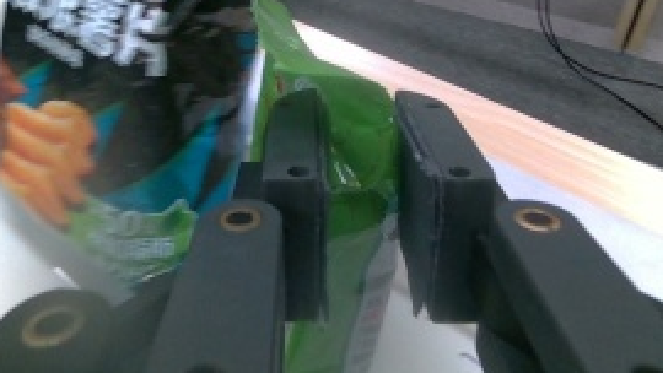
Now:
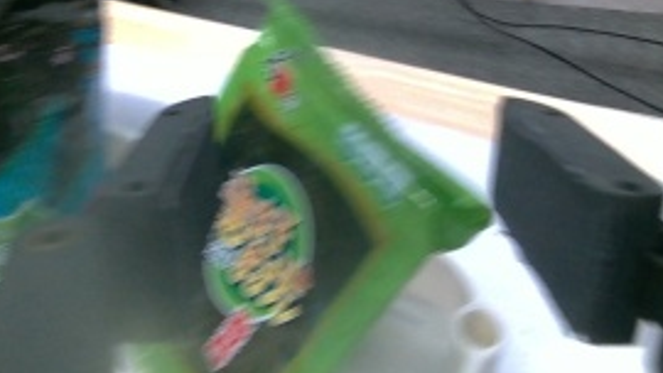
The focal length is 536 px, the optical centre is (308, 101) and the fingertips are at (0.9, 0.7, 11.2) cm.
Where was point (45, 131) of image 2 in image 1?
[205, 134]
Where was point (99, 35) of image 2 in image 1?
[256, 42]
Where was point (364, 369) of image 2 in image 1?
out of view
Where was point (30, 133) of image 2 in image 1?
[193, 135]
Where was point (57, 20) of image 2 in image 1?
[227, 25]
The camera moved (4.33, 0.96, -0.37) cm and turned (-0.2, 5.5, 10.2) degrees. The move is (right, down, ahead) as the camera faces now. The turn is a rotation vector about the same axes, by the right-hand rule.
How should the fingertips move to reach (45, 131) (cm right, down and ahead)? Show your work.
In image 1: (205, 134)
Lens distortion: small
With the camera's turn undone = (205, 134) rotated by (0.2, -5.5, -10.2) degrees = (158, 156)
Parallax in x = 158 - 45 = 113 px
Pixels from centre = 158 - 308 = -150 px
Depth = (focal length * move right - pixels from centre * move ahead) / parallax = (536 * 4.33 - (-150) * (-0.37)) / 113 = (2320.88 - 55.5) / 113 = 2265.38 / 113 = 20.0 cm
Right of the camera = (x - centre x) * depth / focal length = (45 - 308) * 20.0 / 536 = -9.8 cm
Down from the camera = (y - centre y) * depth / focal length = (131 - 101) * 20.0 / 536 = 1.1 cm
From the fingertips = (right, down, depth) - fingertips = (-9.8, 1.1, 20.0) - (0.9, 0.7, 11.2) = (-10.7, 0.4, 8.8) cm
Is that point where the fingertips would close? no
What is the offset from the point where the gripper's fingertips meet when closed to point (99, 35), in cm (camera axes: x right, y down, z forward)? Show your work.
In image 1: (256, 42)
Lens distortion: small
With the camera's turn undone = (256, 42) rotated by (0.2, -5.5, -10.2) degrees = (194, 54)
Parallax in x = 194 - 99 = 95 px
Pixels from centre = 194 - 308 = -114 px
Depth = (focal length * move right - pixels from centre * move ahead) / parallax = (536 * 4.33 - (-114) * (-0.37)) / 95 = (2320.88 - 42.18) / 95 = 2278.7 / 95 = 24.0 cm
Right of the camera = (x - centre x) * depth / focal length = (99 - 308) * 24.0 / 536 = -9.4 cm
Down from the camera = (y - centre y) * depth / focal length = (35 - 101) * 24.0 / 536 = -3.0 cm
From the fingertips = (right, down, depth) - fingertips = (-9.4, -3.0, 24.0) - (0.9, 0.7, 11.2) = (-10.3, -3.7, 12.8) cm
Is that point where the fingertips would close? no
